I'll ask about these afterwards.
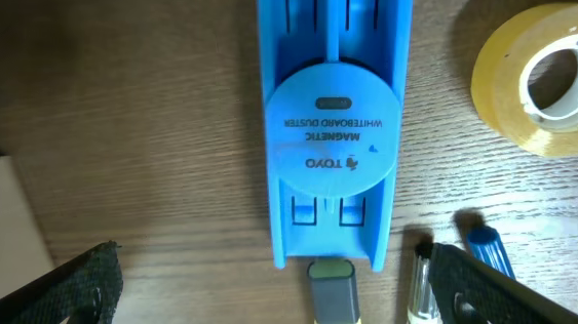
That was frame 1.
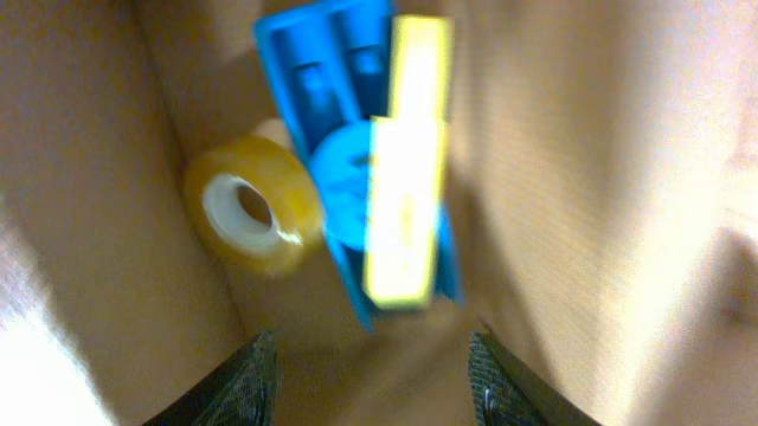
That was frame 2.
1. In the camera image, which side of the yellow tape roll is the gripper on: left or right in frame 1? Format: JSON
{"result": "left"}
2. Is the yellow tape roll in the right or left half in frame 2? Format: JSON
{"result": "left"}
